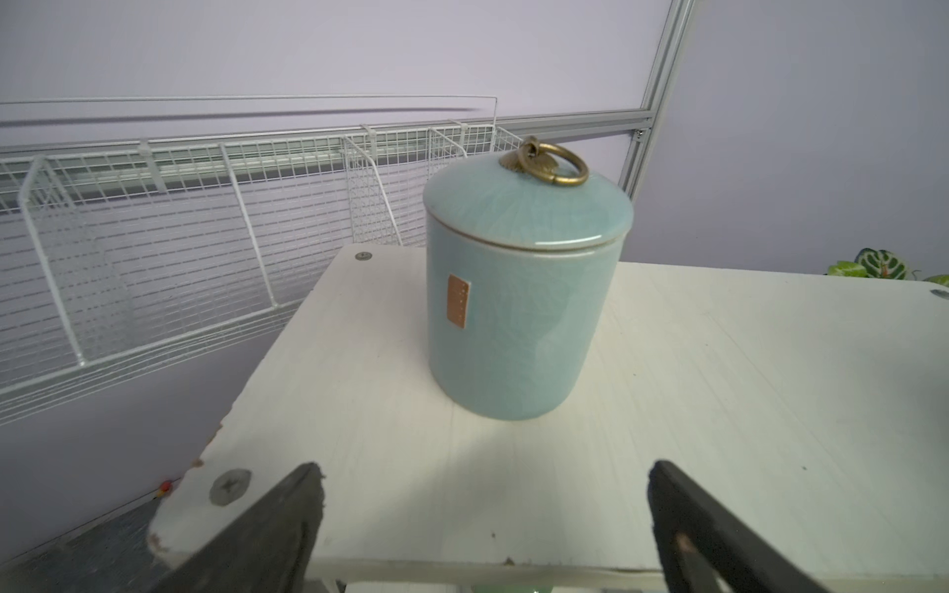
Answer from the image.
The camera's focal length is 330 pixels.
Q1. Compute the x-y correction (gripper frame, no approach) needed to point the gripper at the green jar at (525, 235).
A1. 1 centimetre to the right, then 6 centimetres up.

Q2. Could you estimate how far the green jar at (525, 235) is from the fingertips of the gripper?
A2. 7 centimetres.

